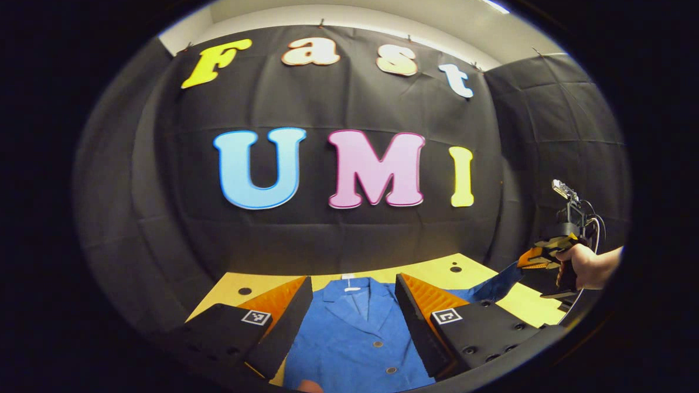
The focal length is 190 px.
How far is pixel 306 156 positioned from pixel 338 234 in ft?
1.149

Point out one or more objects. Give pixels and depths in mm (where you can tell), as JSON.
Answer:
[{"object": "sleeve", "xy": [495, 284]}, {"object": "blue garment", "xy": [352, 340], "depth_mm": 335}]

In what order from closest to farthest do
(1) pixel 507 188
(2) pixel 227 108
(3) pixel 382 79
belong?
(2) pixel 227 108
(3) pixel 382 79
(1) pixel 507 188

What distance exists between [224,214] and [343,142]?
0.533 m

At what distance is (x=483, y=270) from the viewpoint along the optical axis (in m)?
0.629

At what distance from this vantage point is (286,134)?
0.594m

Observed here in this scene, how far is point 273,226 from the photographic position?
2.102 ft

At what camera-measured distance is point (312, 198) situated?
2.168 ft

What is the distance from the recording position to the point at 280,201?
0.619 meters

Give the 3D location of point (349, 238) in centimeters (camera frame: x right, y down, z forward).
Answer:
(0.0, 18.4, 71.3)

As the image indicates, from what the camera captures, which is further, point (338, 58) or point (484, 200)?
point (484, 200)

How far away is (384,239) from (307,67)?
0.871 m

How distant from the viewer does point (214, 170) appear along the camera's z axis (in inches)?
21.32

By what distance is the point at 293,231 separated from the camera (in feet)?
2.171

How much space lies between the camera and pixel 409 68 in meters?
0.681

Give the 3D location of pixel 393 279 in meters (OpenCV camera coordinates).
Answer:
(0.174, 0.374, 0.667)

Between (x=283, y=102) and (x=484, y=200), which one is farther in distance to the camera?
(x=484, y=200)

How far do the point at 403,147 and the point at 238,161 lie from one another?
0.615 meters
